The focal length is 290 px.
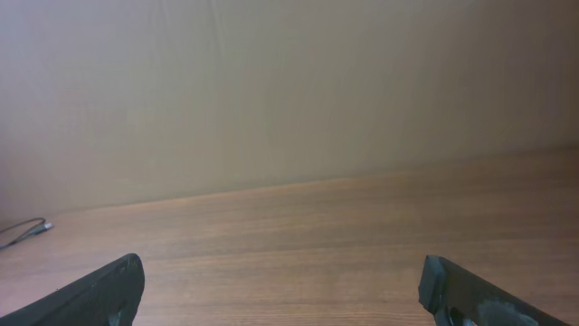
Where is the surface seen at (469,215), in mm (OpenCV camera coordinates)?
(267, 76, 423)

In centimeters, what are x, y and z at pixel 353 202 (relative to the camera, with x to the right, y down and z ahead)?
(12.0, 7.2, 52.7)

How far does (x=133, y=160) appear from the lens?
0.703 metres

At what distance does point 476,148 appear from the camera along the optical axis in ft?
1.890

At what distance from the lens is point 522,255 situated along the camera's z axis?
0.337 metres

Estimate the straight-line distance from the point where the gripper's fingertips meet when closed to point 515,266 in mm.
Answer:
354

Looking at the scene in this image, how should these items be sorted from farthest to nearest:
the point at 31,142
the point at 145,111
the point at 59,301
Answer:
1. the point at 31,142
2. the point at 145,111
3. the point at 59,301

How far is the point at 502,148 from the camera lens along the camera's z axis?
22.38 inches

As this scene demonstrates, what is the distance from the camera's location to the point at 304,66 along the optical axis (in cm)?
56.3

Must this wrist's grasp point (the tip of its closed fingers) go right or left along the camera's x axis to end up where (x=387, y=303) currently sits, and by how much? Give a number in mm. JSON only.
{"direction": "right", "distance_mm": 110}

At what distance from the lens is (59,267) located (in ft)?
1.731

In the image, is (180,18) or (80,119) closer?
(180,18)

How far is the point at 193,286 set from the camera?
40.9 cm

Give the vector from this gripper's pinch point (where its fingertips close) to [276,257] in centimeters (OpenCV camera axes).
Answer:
(-1.5, 10.4, 33.5)

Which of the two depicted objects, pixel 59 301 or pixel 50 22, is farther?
pixel 50 22

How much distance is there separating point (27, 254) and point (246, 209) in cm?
46.8

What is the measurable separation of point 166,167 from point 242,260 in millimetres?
365

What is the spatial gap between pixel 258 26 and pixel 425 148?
1.330 feet

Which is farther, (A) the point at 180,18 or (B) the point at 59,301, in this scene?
(A) the point at 180,18

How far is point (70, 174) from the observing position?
744 millimetres

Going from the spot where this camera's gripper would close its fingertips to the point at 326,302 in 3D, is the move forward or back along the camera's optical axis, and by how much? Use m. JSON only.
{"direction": "forward", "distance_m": 0.242}

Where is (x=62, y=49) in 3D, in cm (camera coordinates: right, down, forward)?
(-47.6, -24.1, 61.8)

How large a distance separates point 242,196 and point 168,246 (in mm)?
188

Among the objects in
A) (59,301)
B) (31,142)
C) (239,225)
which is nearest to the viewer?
(59,301)

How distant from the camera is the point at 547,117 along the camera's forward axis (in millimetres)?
536

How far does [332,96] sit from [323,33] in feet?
0.385

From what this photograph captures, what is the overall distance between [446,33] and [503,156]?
26.3 cm
